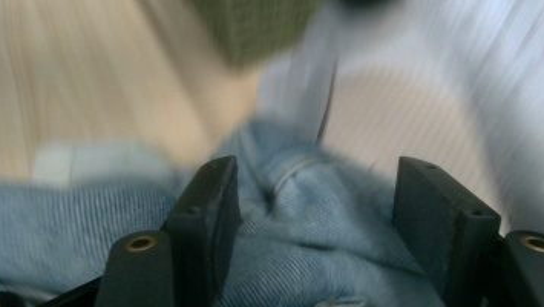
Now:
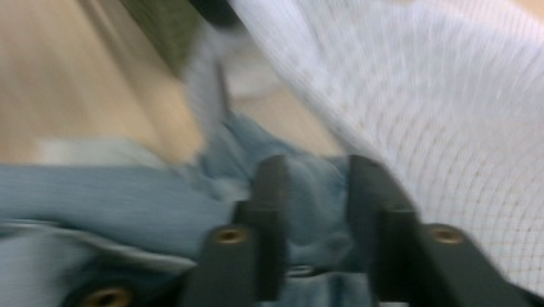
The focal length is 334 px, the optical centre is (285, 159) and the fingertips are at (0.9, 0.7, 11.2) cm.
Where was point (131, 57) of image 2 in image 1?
[183, 47]
